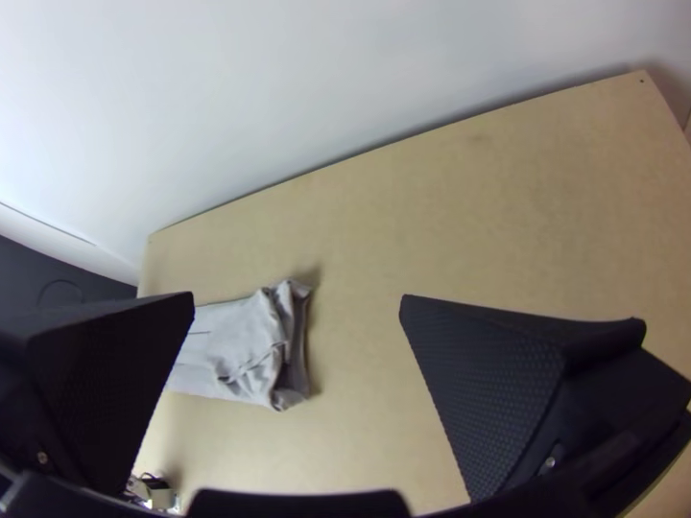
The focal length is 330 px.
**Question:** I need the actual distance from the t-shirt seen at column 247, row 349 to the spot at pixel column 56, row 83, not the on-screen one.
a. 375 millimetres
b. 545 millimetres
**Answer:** b

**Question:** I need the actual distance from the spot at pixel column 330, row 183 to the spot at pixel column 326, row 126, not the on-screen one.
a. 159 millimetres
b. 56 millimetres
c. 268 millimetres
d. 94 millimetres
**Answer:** d

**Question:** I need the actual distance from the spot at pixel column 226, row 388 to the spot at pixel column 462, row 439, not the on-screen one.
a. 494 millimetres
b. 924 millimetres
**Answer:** a

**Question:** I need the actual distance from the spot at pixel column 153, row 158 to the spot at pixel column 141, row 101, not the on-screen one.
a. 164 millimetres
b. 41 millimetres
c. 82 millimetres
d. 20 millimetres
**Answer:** a

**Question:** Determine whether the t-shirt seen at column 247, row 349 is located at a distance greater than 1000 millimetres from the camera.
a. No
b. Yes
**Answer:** a

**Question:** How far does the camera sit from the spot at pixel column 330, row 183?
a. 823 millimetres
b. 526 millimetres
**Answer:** b

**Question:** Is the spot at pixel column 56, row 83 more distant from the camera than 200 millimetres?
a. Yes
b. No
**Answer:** a

